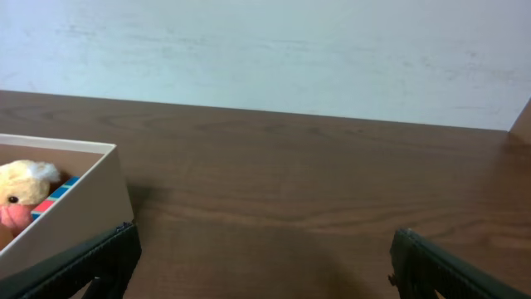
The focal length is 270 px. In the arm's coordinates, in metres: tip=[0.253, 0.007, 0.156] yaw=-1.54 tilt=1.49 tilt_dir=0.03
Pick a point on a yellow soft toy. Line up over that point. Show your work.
Yellow soft toy: at (28, 175)
Spot straight below the gripper: below the image
Offset right in the image ≈ -0.213 m
Offset up in the image ≈ 0.132 m
Image right, in the arm's axes = (cos(yaw), sin(yaw)) = (cos(-1.54), sin(-1.54)) = (0.031, -1.000)
Image up, in the arm's axes = (-sin(yaw), cos(yaw)) = (1.000, 0.031)
Move = offset right × image right + offset up × image up = -0.213 × (0.031, -1.000) + 0.132 × (1.000, 0.031) = (0.125, 0.217) m
New position = tip + move = (0.253, 0.007) + (0.125, 0.217) = (0.378, 0.224) m
Distance to move = √(0.125² + 0.217²) = 0.250 m
Lined up already (within 0.02 m)? 0.250 ≥ 0.02, so no
